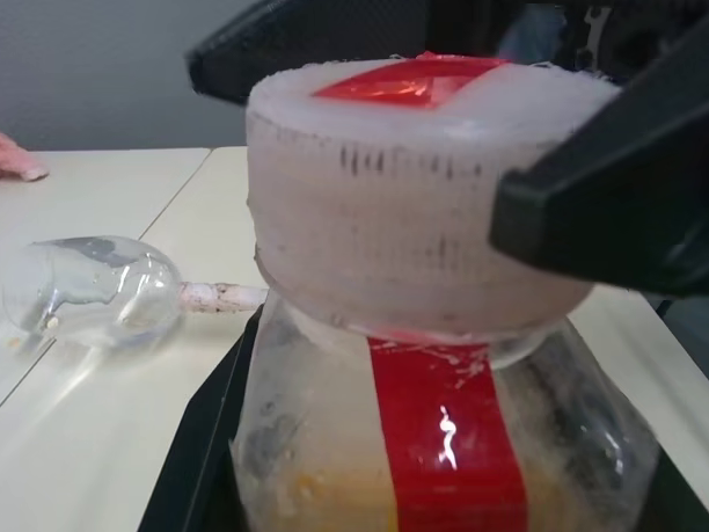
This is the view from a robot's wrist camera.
Q: How much distance separates the camera from point (38, 371) (centimeters)? Number only.
A: 25.8
Q: How much distance separates the camera from point (93, 478) (centimeters)? Number only.
A: 20.6
Q: How much distance separates the camera from point (656, 449) (centimeters)? Number only.
A: 6.5
